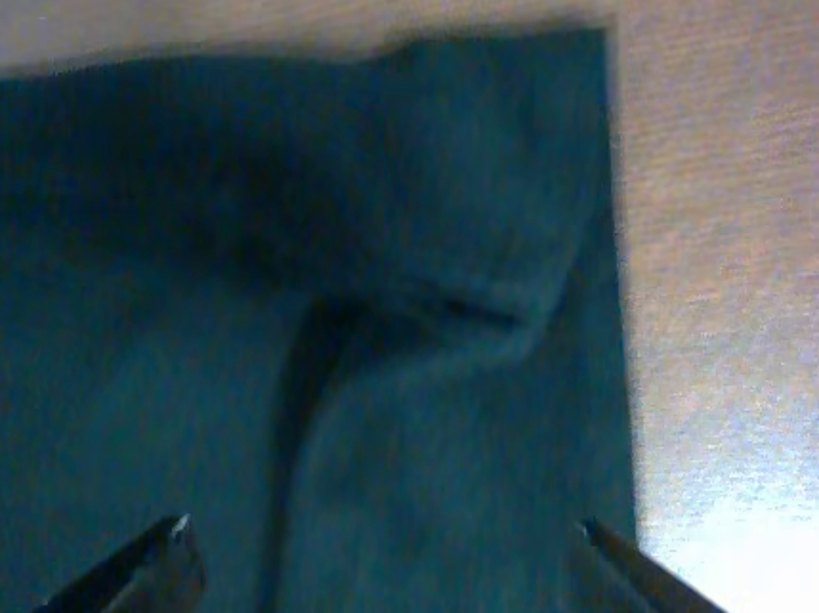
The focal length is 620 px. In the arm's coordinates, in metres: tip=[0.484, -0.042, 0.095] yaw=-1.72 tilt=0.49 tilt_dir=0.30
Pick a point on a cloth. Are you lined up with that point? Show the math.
Cloth: pixel (207, 287)
Going straight down, the gripper lands at: (453, 435)
Error right in the picture ≈ -0.085 m
Error up in the picture ≈ 0.048 m
Picture right, in the arm's axes = (cos(yaw), sin(yaw)) = (cos(-1.72), sin(-1.72)) = (-0.149, -0.989)
Picture up, in the arm's axes = (-sin(yaw), cos(yaw)) = (0.989, -0.149)
Move = error right × picture right + error up × picture up = -0.085 × (-0.149, -0.989) + 0.048 × (0.989, -0.149) = (0.060, 0.077) m
Goal = tip + move = (0.484, -0.042) + (0.060, 0.077) = (0.544, 0.035) m
Length of the move = √(0.060² + 0.077²) = 0.098 m
Lined up (within 0.02 m)? 0.098 ≥ 0.02, so no
